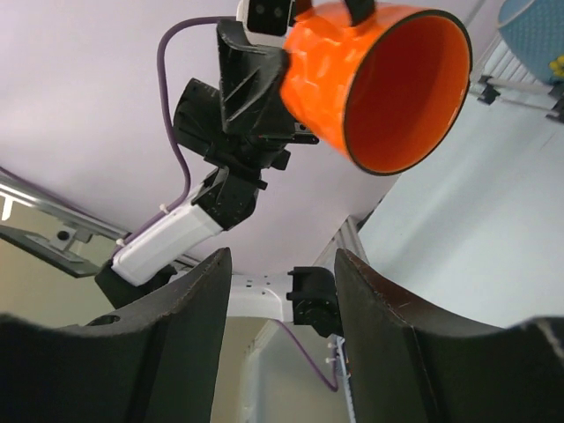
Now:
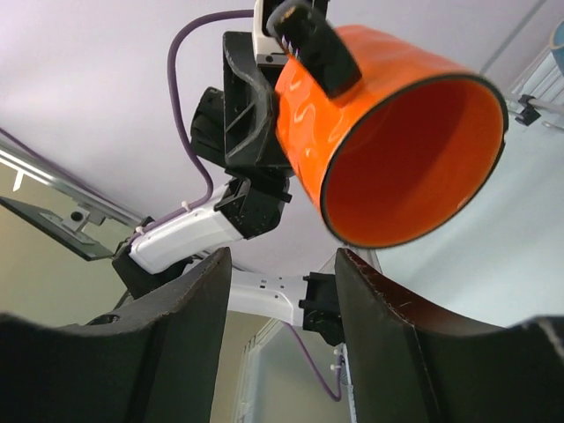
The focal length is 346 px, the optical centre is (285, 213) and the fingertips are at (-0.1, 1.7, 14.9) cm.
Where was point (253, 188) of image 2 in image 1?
[232, 174]
